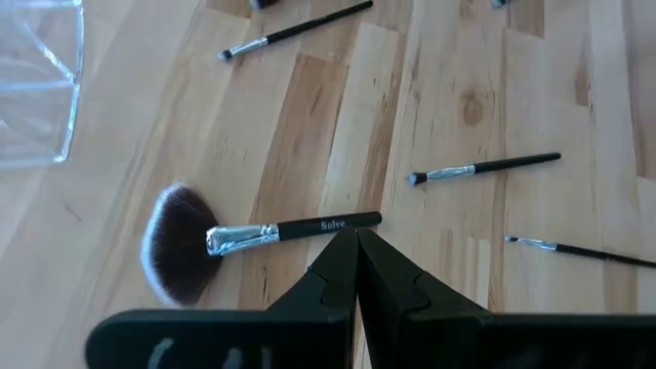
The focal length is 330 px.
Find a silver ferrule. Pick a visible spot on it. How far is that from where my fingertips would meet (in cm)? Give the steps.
Where the fingertips would meet: pixel (361, 245), depth ≈ 11.0 cm
Silver ferrule: pixel (229, 240), depth ≈ 21.7 cm
Forward = object depth − fingertip depth = 21.7 − 11.0 = 10.7 cm
Right of the fingertips ≈ -7.6 cm
Down from the fingertips ≈ 1.5 cm
Total distance = √(forward² + right² + down²) = √(10.7² + (-7.6)² + 1.5²) = 13.2 cm
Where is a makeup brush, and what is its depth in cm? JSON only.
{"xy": [486, 167], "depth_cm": 26.6}
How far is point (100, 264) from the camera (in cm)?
20.7
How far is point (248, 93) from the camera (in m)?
0.255
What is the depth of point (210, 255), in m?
0.216
